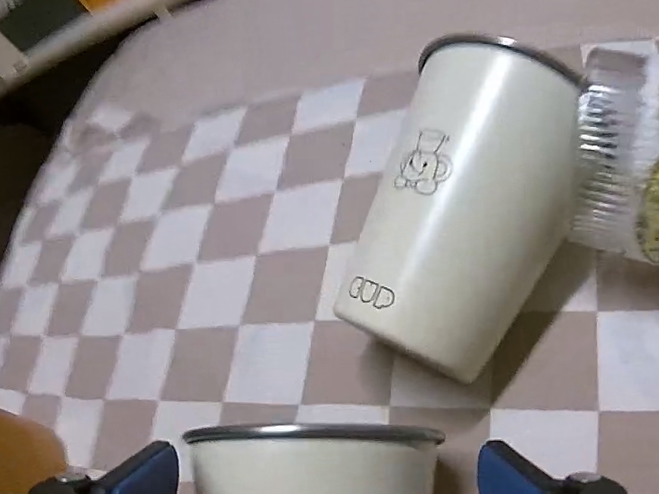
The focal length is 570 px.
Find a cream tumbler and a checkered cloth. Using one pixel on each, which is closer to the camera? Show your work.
Cream tumbler: pixel (470, 216), depth ≈ 17.0 cm
Checkered cloth: pixel (175, 264), depth ≈ 30.9 cm
Comparison: 17.0 < 30.9
Closer: cream tumbler
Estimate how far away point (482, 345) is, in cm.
18.0
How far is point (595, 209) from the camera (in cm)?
16.5
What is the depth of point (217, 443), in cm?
13.7
